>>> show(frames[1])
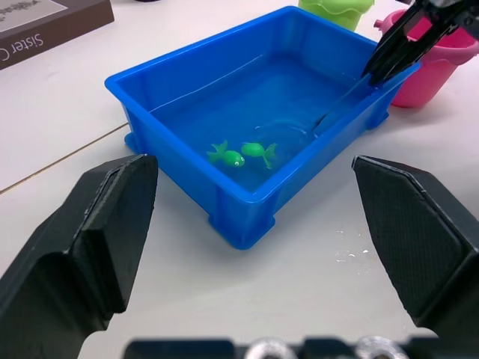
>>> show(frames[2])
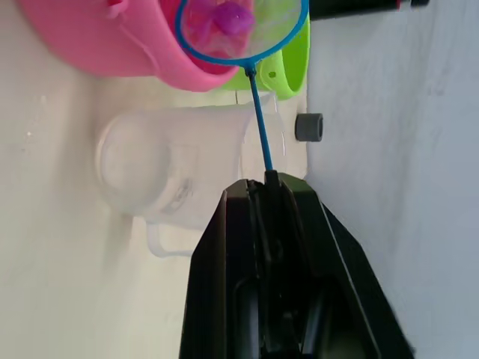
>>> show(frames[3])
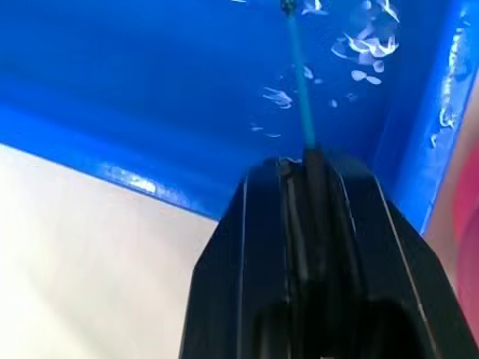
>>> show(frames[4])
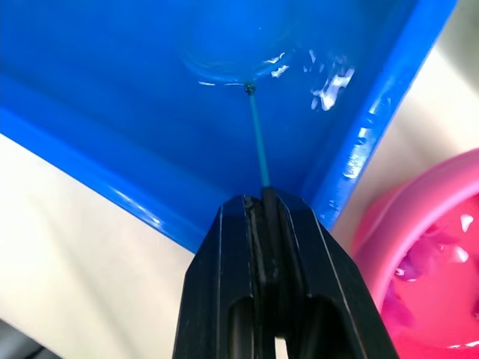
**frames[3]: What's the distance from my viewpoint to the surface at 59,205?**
It's 20.7cm away.

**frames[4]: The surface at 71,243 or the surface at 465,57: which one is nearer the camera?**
That's the surface at 465,57.

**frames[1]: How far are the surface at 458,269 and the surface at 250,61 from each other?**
Estimated: 35.2cm.

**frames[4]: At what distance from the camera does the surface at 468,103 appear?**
Maybe 15.9cm.

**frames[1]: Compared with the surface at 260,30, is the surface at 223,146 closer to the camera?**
Yes.

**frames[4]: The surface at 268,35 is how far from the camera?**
Approximately 15.3cm.

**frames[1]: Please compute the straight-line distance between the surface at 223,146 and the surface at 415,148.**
About 21.0cm, straight-line.

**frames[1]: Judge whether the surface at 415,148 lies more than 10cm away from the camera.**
Yes.

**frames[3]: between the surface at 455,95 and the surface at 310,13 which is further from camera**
The surface at 310,13 is farther.

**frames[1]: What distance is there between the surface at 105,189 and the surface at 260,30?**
Roughly 33.7cm in a straight line.

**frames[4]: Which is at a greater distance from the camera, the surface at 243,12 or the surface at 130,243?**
The surface at 130,243 is more distant.

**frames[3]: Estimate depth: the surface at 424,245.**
It's about 6.3cm away.

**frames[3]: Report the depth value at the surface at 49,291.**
21.3cm or so.

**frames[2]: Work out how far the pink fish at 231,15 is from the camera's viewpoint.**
Roughly 16.3cm.

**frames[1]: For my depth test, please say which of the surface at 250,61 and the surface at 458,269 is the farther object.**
Looks like the surface at 250,61.

